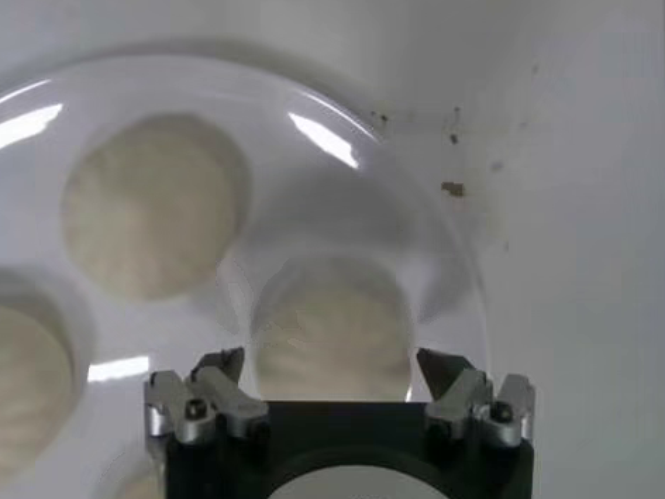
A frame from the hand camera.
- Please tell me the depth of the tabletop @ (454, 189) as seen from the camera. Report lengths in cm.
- I'd estimate 27.7 centimetres.
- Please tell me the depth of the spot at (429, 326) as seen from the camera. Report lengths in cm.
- I'd estimate 26.4 centimetres.
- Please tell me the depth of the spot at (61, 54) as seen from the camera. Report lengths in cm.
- I'd estimate 23.3 centimetres.
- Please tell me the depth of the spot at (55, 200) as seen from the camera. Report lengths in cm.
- I'd estimate 22.3 centimetres.
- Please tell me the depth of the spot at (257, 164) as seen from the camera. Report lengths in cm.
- I'd estimate 24.4 centimetres.
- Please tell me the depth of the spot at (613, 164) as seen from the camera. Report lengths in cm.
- I'd estimate 30.0 centimetres.
